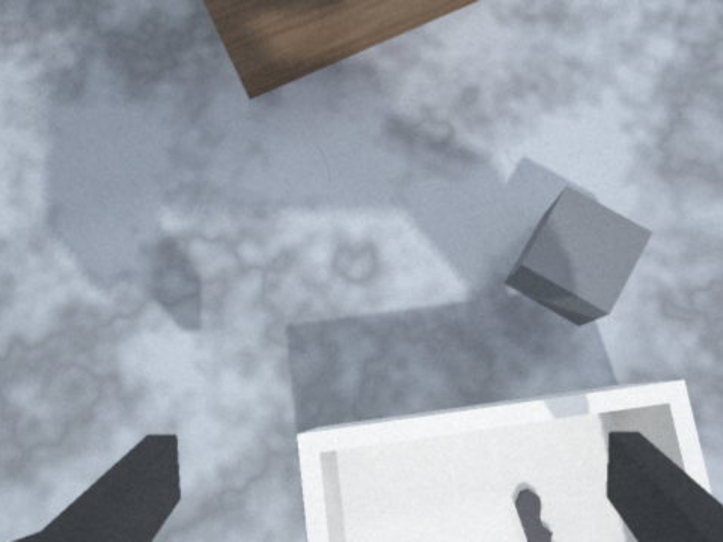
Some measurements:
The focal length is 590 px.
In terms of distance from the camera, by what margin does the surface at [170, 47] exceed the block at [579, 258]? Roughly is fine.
~6 cm
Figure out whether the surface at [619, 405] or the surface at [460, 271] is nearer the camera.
the surface at [619, 405]
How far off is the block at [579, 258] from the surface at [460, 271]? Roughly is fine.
~4 cm
